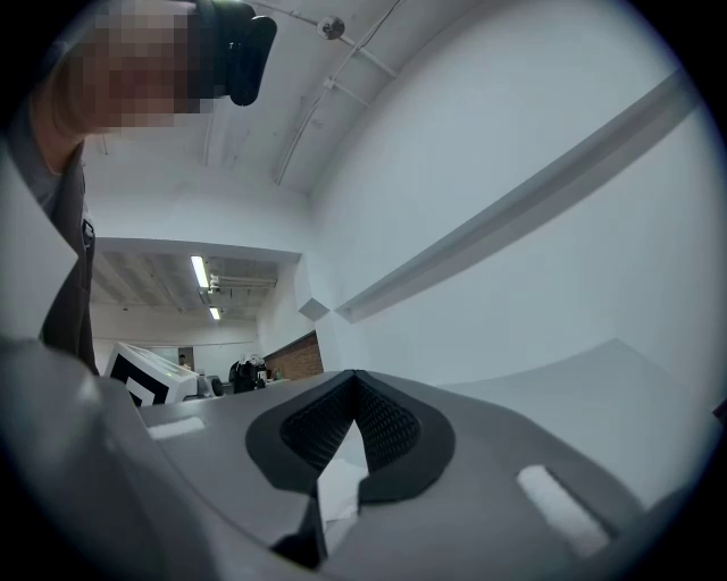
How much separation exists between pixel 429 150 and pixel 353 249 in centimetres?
86.8

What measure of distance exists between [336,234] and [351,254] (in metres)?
0.327

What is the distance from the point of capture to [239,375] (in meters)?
1.391

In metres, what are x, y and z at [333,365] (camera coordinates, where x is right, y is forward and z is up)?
(-0.249, 1.465, -0.726)

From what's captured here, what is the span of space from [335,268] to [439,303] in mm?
941

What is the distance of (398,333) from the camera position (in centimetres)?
119.2

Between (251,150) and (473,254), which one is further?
(251,150)

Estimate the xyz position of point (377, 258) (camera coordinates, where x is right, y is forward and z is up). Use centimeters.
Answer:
(11.5, 114.4, 19.2)

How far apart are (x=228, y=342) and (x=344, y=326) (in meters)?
5.436

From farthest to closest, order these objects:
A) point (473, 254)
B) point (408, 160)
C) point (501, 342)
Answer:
point (408, 160)
point (473, 254)
point (501, 342)

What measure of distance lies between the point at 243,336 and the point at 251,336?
0.271m

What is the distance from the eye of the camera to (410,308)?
44.19 inches

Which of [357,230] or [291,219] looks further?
[291,219]

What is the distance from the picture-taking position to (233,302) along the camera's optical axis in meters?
4.107

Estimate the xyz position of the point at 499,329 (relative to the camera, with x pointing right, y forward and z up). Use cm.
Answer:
(68.5, 69.9, -21.5)

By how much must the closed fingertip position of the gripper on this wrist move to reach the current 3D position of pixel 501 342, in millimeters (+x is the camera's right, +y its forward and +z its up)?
(703, 578, -223)

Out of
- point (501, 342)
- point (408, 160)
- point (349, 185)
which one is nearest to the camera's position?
point (501, 342)

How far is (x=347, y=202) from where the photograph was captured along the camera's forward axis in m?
1.436

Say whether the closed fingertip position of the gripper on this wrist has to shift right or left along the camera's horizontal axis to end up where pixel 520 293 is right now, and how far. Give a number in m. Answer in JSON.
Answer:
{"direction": "right", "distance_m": 0.758}

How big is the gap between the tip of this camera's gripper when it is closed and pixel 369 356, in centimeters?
141.8

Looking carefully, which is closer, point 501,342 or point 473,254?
point 501,342

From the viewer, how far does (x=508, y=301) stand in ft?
2.215

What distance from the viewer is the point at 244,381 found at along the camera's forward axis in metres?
1.401

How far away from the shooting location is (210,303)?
3557 millimetres

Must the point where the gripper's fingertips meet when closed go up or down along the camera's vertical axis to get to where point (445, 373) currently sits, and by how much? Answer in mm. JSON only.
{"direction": "down", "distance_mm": 471}

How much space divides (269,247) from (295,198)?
904mm

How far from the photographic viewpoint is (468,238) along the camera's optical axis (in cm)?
83.0
